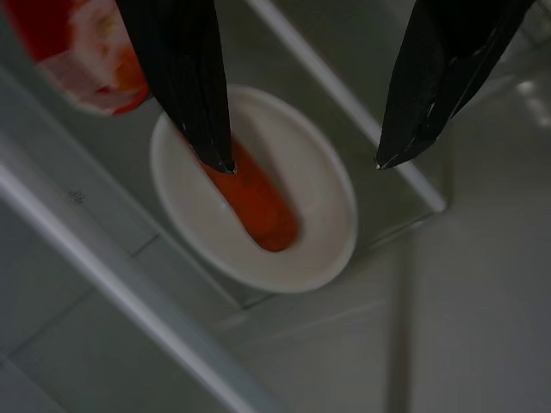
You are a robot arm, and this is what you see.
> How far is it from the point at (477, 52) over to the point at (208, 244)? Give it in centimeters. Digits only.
21.4
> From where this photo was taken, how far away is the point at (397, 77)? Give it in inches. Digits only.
3.3
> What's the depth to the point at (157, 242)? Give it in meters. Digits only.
0.397
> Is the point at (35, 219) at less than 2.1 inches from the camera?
no
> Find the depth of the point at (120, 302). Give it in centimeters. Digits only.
11.8
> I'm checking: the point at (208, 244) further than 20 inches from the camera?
no
